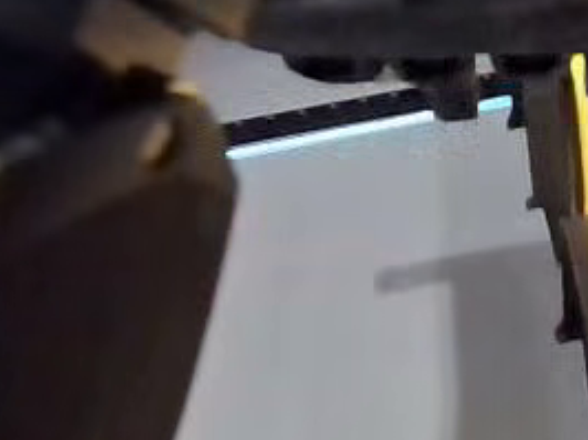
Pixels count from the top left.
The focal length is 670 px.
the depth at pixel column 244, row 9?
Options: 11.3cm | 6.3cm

6.3cm

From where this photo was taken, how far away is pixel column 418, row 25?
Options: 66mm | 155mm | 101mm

66mm

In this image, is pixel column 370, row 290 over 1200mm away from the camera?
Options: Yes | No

No

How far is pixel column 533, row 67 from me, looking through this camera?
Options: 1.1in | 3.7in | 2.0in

3.7in

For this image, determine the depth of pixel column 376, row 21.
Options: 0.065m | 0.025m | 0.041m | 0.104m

0.065m

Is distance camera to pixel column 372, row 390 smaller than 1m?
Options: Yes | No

Yes

